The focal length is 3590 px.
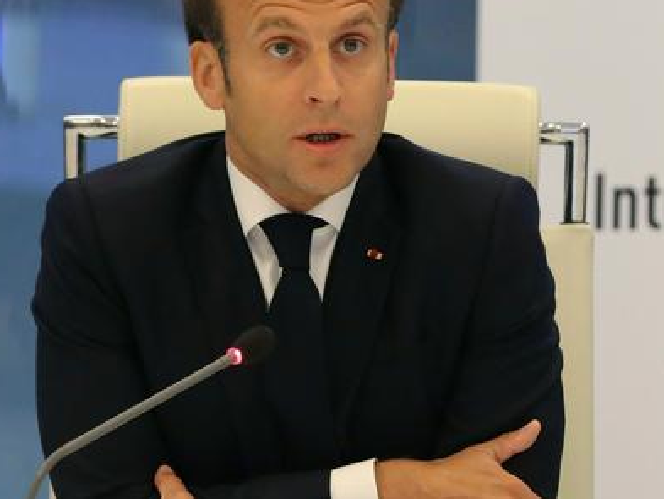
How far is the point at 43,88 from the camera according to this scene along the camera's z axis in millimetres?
9296

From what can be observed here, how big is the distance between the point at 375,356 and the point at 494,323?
0.67 ft

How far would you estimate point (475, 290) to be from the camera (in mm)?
6030

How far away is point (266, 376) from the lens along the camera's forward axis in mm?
5837

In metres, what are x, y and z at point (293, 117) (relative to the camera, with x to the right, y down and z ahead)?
(-0.06, -0.21, 5.80)

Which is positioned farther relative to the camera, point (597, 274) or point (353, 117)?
point (597, 274)

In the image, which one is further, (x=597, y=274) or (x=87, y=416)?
(x=597, y=274)

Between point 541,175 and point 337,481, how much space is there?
3.17m

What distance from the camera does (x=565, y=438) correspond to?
20.9 ft

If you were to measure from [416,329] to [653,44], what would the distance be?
9.68 feet

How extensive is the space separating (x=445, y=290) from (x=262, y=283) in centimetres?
31

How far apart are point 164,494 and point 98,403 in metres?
0.31

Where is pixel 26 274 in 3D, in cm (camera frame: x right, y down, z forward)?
(-80, 7, 941)

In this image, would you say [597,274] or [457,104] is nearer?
[457,104]

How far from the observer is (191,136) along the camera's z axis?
651cm

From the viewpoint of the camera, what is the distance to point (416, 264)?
6.03 m

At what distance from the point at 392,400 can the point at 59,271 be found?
62 cm

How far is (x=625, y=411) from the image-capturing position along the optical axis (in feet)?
28.8

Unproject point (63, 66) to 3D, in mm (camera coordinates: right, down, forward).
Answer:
(-697, -474, 9289)

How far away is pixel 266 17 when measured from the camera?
5855 millimetres

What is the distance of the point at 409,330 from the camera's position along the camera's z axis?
597 cm
